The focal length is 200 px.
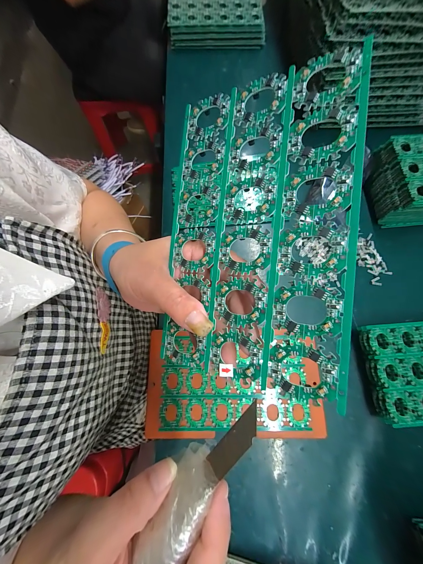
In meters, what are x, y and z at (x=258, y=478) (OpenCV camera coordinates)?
(0.062, 0.259, 0.269)

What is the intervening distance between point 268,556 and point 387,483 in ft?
0.571

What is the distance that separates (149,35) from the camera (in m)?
0.649

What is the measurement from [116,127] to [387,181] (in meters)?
1.409

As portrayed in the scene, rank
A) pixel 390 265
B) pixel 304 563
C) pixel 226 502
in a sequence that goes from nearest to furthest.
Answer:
1. pixel 226 502
2. pixel 304 563
3. pixel 390 265

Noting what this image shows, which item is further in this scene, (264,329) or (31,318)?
(31,318)

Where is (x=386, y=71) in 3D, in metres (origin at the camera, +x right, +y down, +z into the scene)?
(0.281, -0.339, 0.327)

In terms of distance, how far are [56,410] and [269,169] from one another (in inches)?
9.45

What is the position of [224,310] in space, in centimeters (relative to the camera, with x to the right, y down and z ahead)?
(0.8, 1.9, 13.6)

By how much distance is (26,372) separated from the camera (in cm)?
14.8

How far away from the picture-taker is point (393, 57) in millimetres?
313

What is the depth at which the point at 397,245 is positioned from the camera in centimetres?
34.7

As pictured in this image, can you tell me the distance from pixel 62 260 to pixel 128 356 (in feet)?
0.486

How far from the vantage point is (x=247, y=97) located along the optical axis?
0.460 feet

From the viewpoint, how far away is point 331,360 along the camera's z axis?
0.350 feet

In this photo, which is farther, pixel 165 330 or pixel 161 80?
pixel 161 80

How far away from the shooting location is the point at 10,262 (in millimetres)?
144

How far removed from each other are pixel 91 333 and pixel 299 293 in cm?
20.1

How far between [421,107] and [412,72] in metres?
0.069

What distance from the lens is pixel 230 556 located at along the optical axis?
9.45 inches

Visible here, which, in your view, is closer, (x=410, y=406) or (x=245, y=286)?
(x=245, y=286)

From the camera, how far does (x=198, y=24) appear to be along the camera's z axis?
434mm

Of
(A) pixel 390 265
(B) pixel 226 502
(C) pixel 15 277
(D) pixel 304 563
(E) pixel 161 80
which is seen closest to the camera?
(B) pixel 226 502
